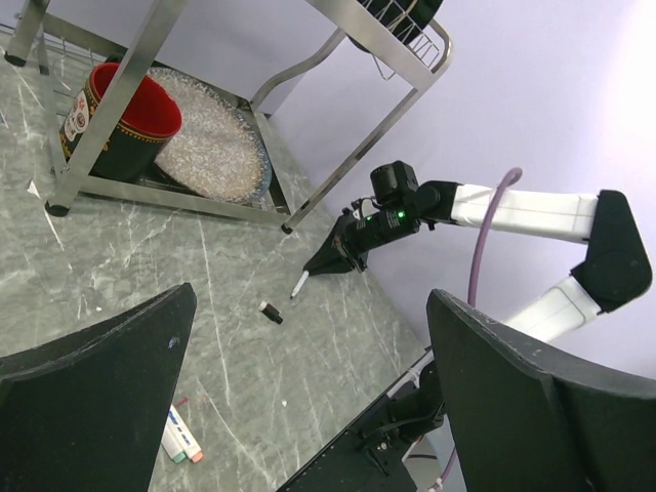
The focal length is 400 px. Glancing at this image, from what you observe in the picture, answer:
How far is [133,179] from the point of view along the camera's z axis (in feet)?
1.630

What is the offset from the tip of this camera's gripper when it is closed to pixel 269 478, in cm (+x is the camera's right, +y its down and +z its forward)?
(-5.6, 23.1, 28.2)

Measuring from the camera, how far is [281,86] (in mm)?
1002

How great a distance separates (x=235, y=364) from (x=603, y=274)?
44.1cm

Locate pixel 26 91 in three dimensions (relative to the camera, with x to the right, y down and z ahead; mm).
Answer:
(-398, -208, 525)

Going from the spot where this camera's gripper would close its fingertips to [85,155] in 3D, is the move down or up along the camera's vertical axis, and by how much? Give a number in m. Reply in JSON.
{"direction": "up", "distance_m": 0.113}

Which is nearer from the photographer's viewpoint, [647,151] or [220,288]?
[220,288]

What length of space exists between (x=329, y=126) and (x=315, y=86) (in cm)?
11.0

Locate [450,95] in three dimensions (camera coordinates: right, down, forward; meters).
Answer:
(0.255, -0.315, 0.823)

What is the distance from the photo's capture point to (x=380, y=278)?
94.1 centimetres

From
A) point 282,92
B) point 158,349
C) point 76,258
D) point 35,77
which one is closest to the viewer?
point 158,349

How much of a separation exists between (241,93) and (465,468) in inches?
37.94

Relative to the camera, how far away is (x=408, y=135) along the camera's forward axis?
2.882 feet

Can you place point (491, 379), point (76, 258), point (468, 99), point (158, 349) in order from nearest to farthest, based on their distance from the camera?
point (491, 379)
point (158, 349)
point (76, 258)
point (468, 99)

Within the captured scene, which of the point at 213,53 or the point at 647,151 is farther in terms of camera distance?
the point at 213,53

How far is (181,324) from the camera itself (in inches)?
5.35

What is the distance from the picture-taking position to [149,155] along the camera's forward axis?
46.8 centimetres

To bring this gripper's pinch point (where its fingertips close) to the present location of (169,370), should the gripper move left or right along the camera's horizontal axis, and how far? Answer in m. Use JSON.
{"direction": "left", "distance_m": 0.044}

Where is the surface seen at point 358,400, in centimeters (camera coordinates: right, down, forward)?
(4.8, 23.0, 60.7)

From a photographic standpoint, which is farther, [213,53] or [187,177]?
[213,53]

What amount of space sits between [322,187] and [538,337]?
405mm

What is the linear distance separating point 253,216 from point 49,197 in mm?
293

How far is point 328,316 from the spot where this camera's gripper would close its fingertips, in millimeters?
545

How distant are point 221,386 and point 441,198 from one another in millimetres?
383

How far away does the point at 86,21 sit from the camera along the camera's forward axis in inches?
24.39

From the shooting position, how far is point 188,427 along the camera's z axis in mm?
404

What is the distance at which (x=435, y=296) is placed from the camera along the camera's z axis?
13.8 centimetres
